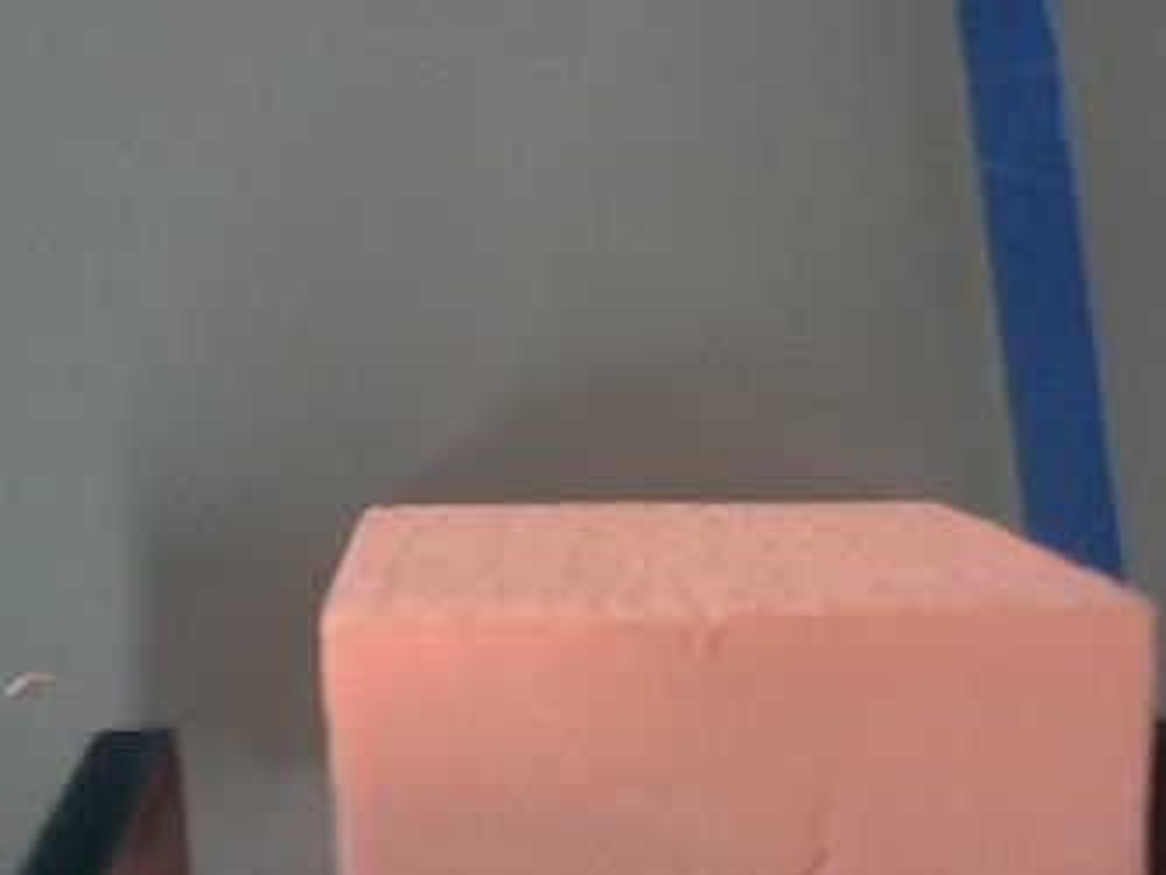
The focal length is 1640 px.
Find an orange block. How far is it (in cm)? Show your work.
Pixel: (740, 803)
Edge pixels: (341, 867), (1143, 867)
Size in pixels = 1143 - 341 = 802 px
Real size ≈ 5.5 cm
Distance from the camera = focal length * real size / size in pixels = 1640 * 5.5 / 802 = 11.2 cm
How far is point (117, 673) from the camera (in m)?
0.17
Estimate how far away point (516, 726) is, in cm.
11.0
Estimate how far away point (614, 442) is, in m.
0.17
